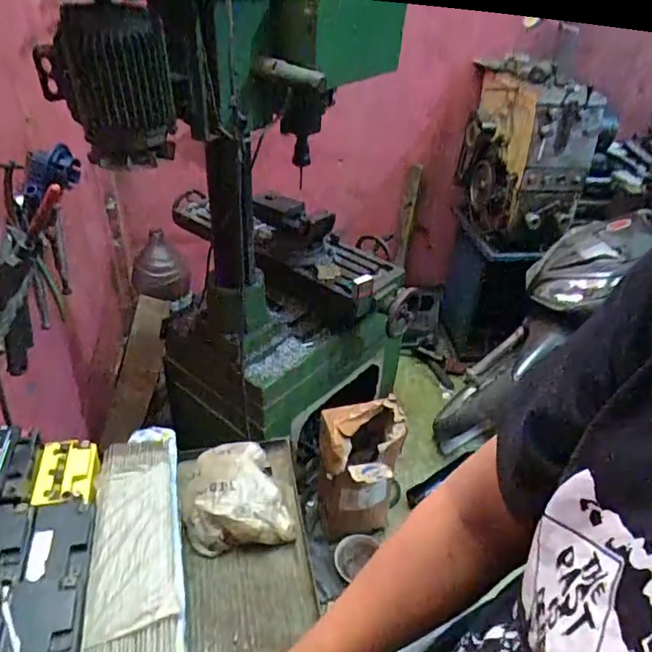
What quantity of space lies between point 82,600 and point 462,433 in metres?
1.399

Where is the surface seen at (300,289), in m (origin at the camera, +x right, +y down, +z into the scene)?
(-0.069, -0.097, 1.385)

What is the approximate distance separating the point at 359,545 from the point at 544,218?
1.160 meters

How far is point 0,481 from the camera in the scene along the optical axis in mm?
664

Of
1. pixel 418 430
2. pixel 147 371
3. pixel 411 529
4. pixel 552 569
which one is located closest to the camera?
pixel 552 569

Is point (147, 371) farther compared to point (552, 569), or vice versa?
point (147, 371)

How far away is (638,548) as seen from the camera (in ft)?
0.727

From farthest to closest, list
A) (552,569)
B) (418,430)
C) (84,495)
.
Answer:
(418,430) > (84,495) > (552,569)

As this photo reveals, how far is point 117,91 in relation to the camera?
0.812 meters

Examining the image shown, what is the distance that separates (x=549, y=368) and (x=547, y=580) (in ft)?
4.709

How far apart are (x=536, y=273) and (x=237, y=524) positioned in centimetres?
121.0

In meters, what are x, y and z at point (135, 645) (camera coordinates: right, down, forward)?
(-0.209, 0.351, 0.569)

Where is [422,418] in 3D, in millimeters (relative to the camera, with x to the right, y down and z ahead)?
(366, 349, 1955)

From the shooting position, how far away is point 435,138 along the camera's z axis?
87.60 inches

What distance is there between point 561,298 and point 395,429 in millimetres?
622

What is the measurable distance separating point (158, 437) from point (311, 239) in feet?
2.776

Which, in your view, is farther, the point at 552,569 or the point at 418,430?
the point at 418,430

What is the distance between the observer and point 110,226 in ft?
6.593

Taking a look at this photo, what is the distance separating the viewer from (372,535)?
4.995 ft

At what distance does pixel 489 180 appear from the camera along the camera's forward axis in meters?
1.762

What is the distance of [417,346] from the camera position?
6.871 feet

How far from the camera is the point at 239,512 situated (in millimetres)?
724

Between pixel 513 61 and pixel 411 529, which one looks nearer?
pixel 411 529
